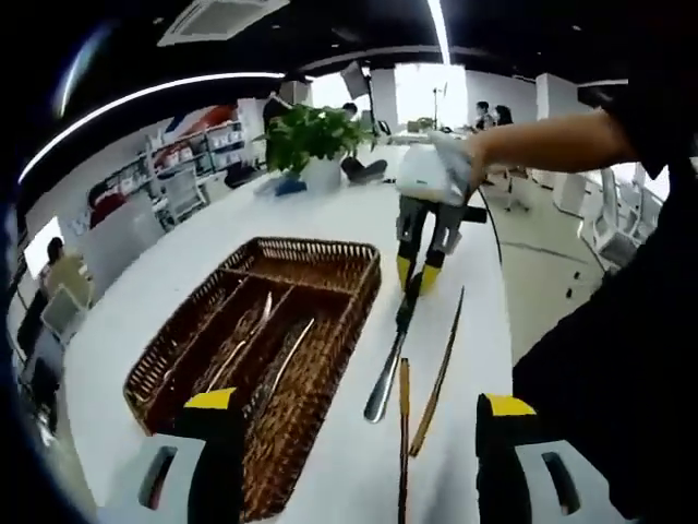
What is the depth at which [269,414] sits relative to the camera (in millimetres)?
192

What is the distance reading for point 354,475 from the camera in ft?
0.482

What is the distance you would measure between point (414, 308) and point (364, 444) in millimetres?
177

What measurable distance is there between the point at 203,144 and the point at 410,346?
3502 millimetres

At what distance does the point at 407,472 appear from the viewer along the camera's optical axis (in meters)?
0.144

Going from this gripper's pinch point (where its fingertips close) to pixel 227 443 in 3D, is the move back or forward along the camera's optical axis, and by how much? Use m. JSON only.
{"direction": "back", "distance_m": 0.065}

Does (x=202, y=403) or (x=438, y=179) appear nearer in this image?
(x=202, y=403)

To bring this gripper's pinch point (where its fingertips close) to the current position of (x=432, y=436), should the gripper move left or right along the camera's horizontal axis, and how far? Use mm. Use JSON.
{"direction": "right", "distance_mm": 66}

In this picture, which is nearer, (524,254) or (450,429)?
(450,429)

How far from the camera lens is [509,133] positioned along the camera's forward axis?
0.692ft

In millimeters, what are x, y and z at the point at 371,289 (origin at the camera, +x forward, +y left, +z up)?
(292, -12, -8)

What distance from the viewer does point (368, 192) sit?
0.661 metres

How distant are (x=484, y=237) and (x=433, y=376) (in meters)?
0.320

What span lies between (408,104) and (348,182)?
4.380 meters

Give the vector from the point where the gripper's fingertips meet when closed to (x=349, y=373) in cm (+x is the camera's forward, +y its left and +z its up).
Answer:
(10.5, 1.1, -4.5)

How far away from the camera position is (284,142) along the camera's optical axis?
580mm

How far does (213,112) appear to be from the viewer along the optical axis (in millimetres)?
2803

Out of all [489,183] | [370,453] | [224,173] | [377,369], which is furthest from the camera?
[489,183]

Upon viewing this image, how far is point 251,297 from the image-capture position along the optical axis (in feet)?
1.018

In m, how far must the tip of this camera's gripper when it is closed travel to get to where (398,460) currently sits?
0.112

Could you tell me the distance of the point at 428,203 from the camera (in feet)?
0.849

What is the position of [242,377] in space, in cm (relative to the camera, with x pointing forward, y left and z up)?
(20.2, 12.4, -9.7)

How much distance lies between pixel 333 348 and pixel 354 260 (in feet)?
0.562

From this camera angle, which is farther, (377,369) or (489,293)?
(489,293)

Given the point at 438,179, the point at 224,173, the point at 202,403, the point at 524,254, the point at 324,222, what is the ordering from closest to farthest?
the point at 202,403 < the point at 438,179 < the point at 324,222 < the point at 524,254 < the point at 224,173

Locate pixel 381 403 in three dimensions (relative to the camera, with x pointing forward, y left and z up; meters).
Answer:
(0.199, -0.018, -0.115)

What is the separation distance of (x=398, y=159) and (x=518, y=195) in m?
2.487
